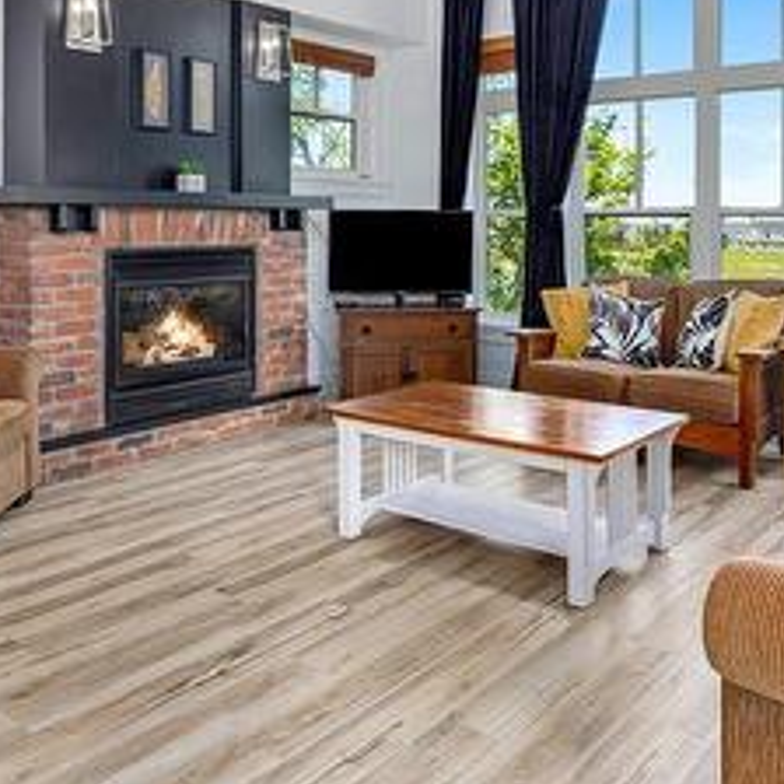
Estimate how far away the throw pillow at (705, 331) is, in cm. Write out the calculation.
Edge pixels: (713, 294), (695, 369)
Actual span ≈ 38.5 cm
Span in pixels = √((713 - 695)² + (369 - 294)²) = 77 px
Focal length ≈ 920 px
Distance from the camera = focal length × actual span / span in pixels = 920 × 38.5 / 77 = 460.0 cm
